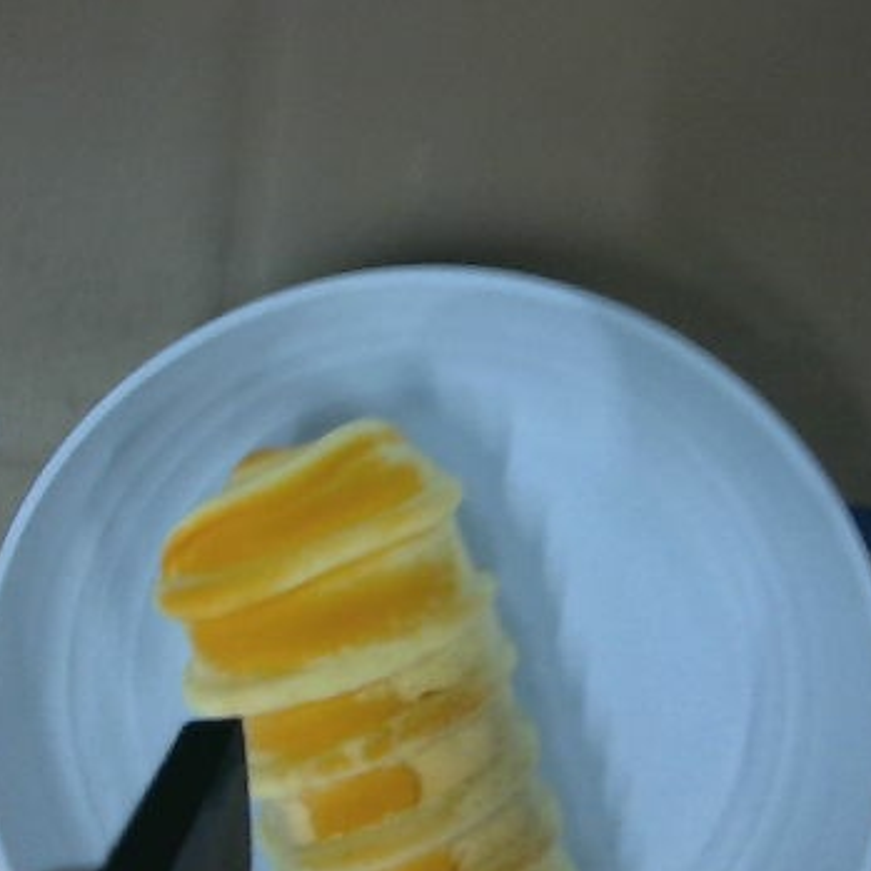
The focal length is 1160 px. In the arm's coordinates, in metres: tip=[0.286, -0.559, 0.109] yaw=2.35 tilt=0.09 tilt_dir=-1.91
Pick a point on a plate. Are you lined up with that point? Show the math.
Plate: at (697, 622)
Going straight down, the gripper lands at: (579, 556)
Gap right in the image: about 0.027 m
Gap up in the image: about -0.015 m
Image right, in the arm's axes = (cos(yaw), sin(yaw)) = (cos(2.35), sin(2.35)) = (-0.703, 0.711)
Image up, in the arm's axes = (-sin(yaw), cos(yaw)) = (-0.711, -0.703)
Move = gap right * image right + gap up * image up = 0.027 * (-0.703, 0.711) + (-0.015) * (-0.711, -0.703) = (-0.008, 0.030) m
Goal = tip + move = (0.286, -0.559) + (-0.008, 0.030) = (0.278, -0.529) m
Length of the move = sqrt((-0.008)^2 + 0.030^2) = 0.031 m
Lined up (within 0.02 m)? 0.031 >= 0.02, so no
